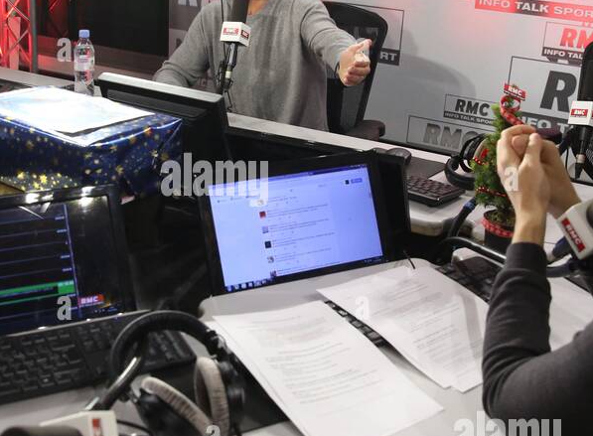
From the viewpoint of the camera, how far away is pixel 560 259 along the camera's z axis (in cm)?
190

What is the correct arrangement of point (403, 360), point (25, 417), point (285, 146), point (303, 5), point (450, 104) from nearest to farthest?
point (25, 417) < point (403, 360) < point (285, 146) < point (303, 5) < point (450, 104)

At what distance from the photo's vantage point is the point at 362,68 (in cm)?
260

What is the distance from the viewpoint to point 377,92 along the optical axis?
175 inches

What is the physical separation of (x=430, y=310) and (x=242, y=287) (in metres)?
0.39

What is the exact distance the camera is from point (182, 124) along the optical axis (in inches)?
80.8

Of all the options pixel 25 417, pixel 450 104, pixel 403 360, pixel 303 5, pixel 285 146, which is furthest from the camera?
pixel 450 104

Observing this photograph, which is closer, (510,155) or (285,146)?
(510,155)

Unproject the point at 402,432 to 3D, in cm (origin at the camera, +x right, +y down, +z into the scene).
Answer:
(17, 36, 129)

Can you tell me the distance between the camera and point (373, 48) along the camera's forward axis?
11.4 feet

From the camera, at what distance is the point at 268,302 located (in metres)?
1.56

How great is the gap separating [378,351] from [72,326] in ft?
1.91

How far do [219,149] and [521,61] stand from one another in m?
2.48

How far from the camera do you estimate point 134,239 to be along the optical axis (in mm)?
2024

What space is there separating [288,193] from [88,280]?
0.46 metres

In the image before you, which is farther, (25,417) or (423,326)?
(423,326)

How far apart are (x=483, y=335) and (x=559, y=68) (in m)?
2.87

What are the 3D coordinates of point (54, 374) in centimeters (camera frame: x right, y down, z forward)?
(-42, 27, 127)

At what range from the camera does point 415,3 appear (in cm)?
423

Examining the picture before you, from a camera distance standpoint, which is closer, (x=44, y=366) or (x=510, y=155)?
(x=44, y=366)

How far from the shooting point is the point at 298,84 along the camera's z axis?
3.02 metres

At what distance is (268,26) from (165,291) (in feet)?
4.11

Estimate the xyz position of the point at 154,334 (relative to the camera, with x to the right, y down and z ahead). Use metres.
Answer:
(-0.27, 0.22, 1.42)
